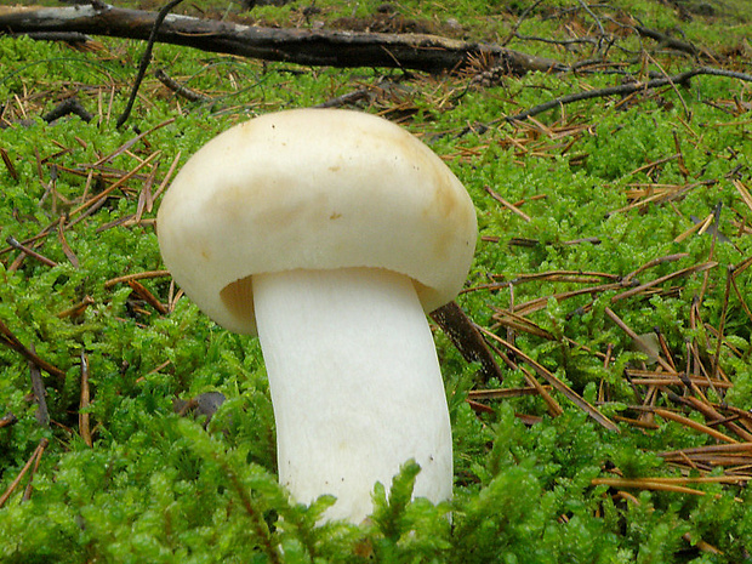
The thin stick at column 556, row 383 and the mushroom at column 331, row 288: which of them is farther from the lens? the thin stick
Along its longest axis, how long is the mushroom at column 331, row 288? (Unit: centimetres) about 9.2 cm
What would the mushroom cap at column 314, row 209 measure tip to tip? (Unit: centimetres) about 7.0 cm
How wide must the gripper open to fit around the white mushroom stem at column 352, row 385? (Unit: centimetres) about 3.9 cm
For a two-finger grasp, how wide is the mushroom at column 331, row 288? (Unit: centimetres) about 6.1 cm
